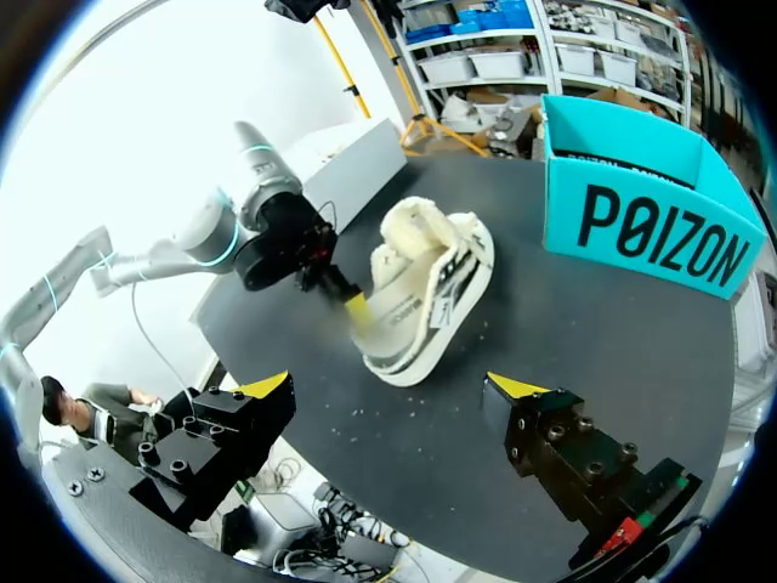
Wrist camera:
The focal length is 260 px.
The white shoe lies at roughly 12.4 in from the camera.
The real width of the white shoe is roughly 4.9 in.
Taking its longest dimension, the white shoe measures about 7.7 in.
